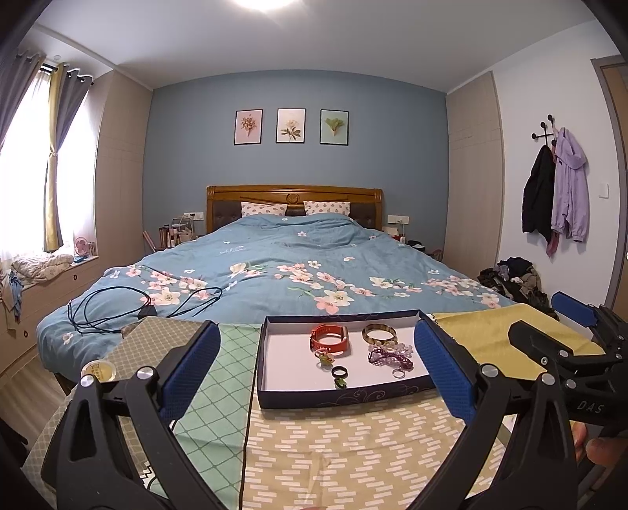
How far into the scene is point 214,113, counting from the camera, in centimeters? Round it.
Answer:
218 centimeters
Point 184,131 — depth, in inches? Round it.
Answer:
86 inches
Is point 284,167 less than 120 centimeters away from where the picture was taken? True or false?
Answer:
False
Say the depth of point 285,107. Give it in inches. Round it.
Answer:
88 inches
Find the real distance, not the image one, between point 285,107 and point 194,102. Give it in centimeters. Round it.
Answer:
109 centimeters
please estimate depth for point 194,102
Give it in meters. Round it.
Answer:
2.12 meters
